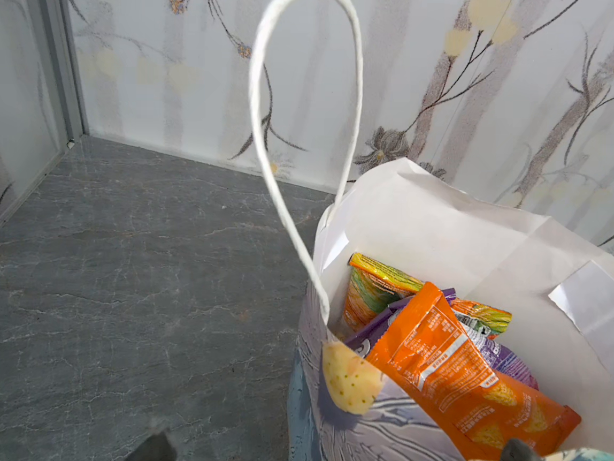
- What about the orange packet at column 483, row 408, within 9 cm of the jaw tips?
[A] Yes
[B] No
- B
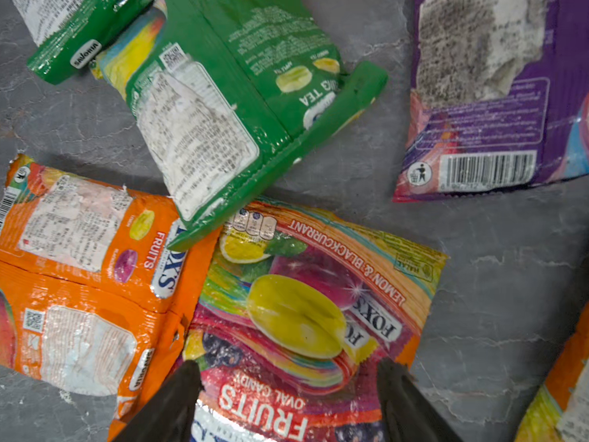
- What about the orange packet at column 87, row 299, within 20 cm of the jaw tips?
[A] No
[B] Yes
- B
